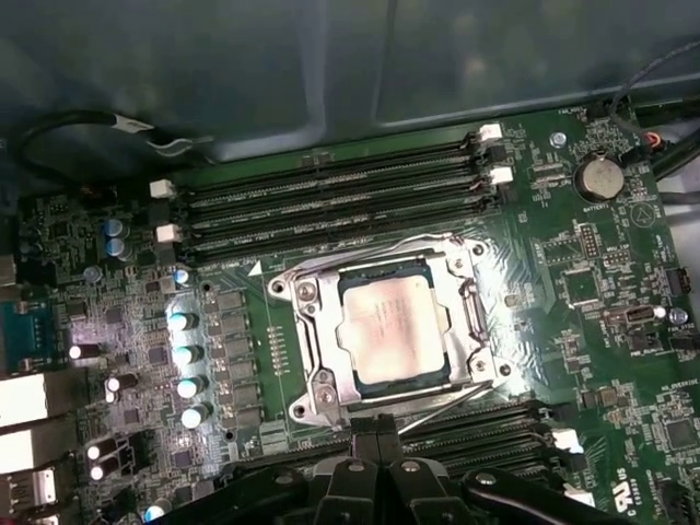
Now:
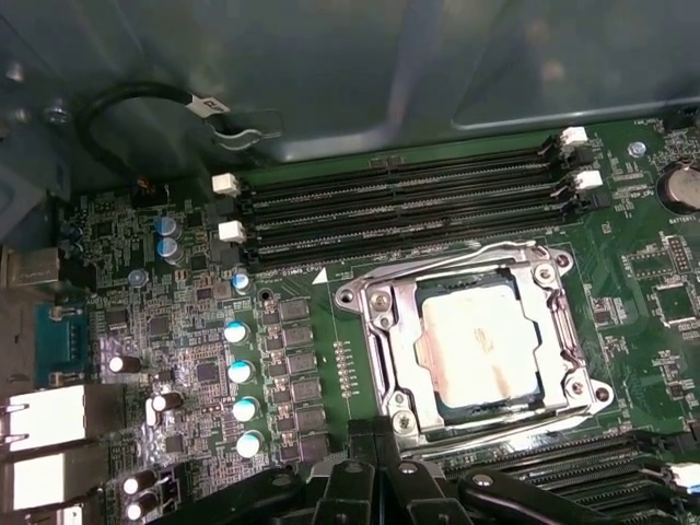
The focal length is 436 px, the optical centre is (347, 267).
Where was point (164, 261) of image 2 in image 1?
[116, 258]
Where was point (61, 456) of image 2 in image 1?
[29, 432]
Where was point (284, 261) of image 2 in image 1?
[223, 256]
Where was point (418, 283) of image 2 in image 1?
[341, 274]
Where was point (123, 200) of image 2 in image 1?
[75, 202]
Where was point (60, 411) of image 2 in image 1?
[24, 396]
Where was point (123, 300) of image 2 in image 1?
[80, 294]
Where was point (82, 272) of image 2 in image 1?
[40, 273]
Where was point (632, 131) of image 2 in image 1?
[555, 122]
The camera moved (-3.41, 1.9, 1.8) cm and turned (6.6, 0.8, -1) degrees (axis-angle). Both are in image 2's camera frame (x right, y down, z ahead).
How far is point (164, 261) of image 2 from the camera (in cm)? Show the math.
In image 1: (116, 258)
Lens distortion: small
Corrected for the turn = (116, 258) rotated by (-6.6, -0.8, 1) degrees = (107, 304)
Shift in x = 107 − 164 = -57 px
Pixels from centre = 107 − 347 = -240 px
Depth = (focal length × move right − pixels from centre × move ahead) / shift = (436 × (-3.41) − (-240) × 1.8) / (-57) = (-1486.76 − (-432)) / (-57) = -1054.76 / (-57) = 18.5 cm
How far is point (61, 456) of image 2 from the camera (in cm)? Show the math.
In image 1: (29, 432)
Lens distortion: small
Corrected for the turn = (29, 432) rotated by (-6.6, -0.8, 1) degrees = (-1, 488)
Shift in x = -1 − 61 = -62 px
Pixels from centre = -1 − 347 = -348 px
Depth = (focal length × move right − pixels from centre × move ahead) / shift = (436 × (-3.41) − (-348) × 1.8) / (-62) = (-1486.76 − (-626.4)) / (-62) = -860.36 / (-62) = 13.9 cm
